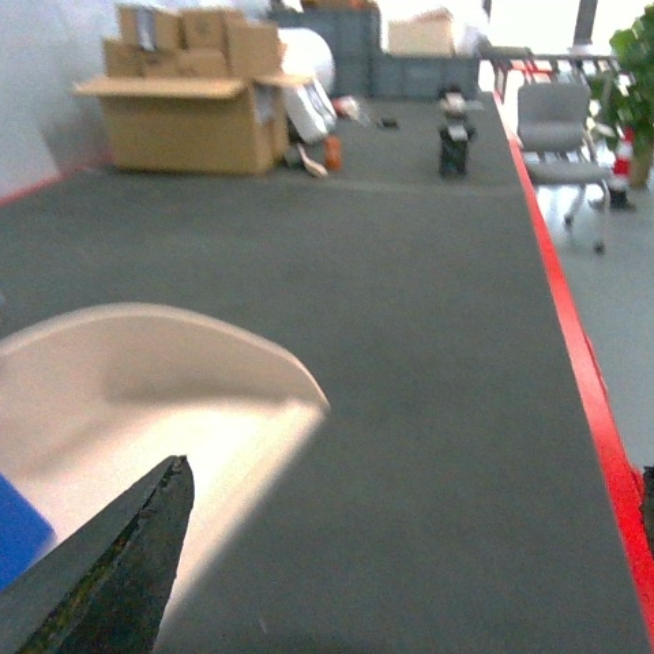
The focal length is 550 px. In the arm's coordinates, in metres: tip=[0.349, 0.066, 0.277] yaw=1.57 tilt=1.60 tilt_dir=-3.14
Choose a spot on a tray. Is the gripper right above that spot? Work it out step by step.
Tray: pixel (123, 369)
Where the gripper would land: below the image
Offset right in the image ≈ -0.162 m
Offset up in the image ≈ 0.212 m
Image right, in the arm's axes = (cos(yaw), sin(yaw)) = (cos(1.57), sin(1.57)) = (0.001, 1.000)
Image up, in the arm's axes = (-sin(yaw), cos(yaw)) = (-1.000, 0.001)
Move = offset right · image right + offset up · image up = -0.162 · (0.001, 1.000) + 0.212 · (-1.000, 0.001) = (-0.212, -0.162) m
Goal = tip + move = (0.349, 0.066) + (-0.212, -0.162) = (0.137, -0.096) m
Length of the move = √((-0.212)² + (-0.162)²) = 0.267 m
Lined up (within 0.02 m)? 0.267 ≥ 0.02, so no
